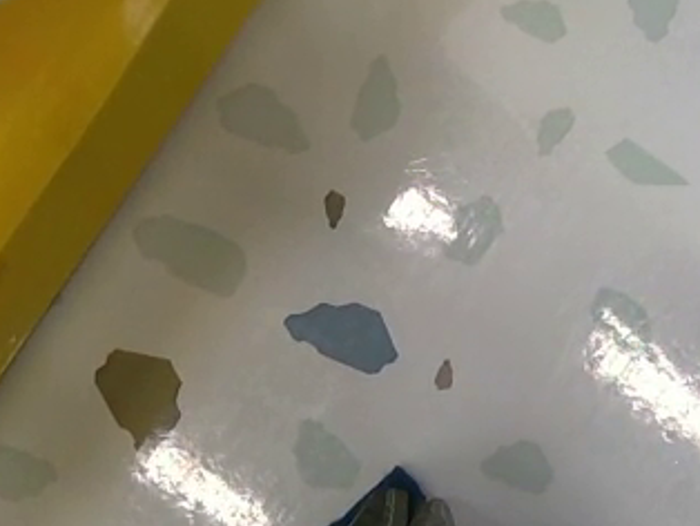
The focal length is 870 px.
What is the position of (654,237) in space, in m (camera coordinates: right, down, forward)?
(0.051, -0.005, 0.144)

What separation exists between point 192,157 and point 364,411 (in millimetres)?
54

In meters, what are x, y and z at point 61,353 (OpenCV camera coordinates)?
(-0.051, 0.017, 0.162)

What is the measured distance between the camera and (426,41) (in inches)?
6.02

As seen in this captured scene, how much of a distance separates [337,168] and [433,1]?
33 mm

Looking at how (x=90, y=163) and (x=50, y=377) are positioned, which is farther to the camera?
(x=50, y=377)

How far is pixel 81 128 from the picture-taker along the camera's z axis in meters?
0.106

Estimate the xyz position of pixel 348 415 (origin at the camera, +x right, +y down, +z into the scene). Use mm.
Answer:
(0, 27, 152)

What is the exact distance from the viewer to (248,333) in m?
0.156

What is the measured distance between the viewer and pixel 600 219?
0.478 ft

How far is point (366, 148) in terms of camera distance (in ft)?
0.505

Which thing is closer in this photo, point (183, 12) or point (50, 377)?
point (183, 12)

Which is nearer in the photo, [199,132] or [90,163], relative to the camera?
[90,163]

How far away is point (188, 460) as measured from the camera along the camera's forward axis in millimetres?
157

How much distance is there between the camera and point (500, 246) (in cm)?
14.9

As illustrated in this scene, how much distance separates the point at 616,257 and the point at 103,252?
90 mm

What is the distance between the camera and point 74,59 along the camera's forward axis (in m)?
0.098

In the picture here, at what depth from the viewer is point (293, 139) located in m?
0.156

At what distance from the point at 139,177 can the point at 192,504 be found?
0.193ft

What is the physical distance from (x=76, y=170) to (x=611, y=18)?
8.9 centimetres
